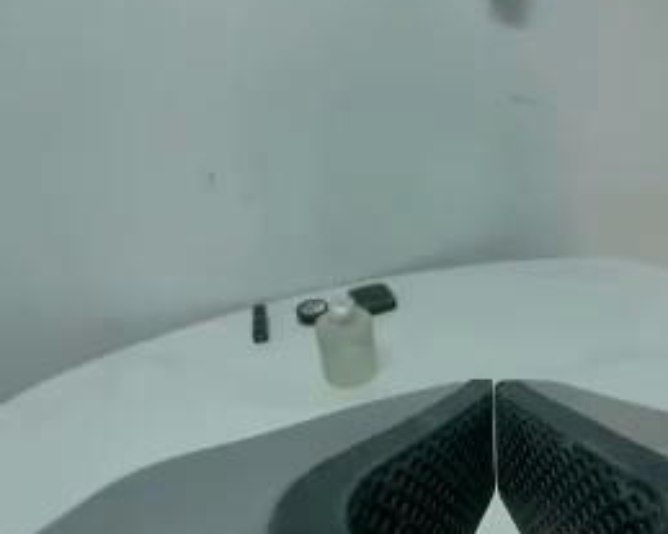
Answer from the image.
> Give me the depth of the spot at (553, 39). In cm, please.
62.8
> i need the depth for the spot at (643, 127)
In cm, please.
77.5
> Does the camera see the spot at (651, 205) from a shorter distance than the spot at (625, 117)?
no
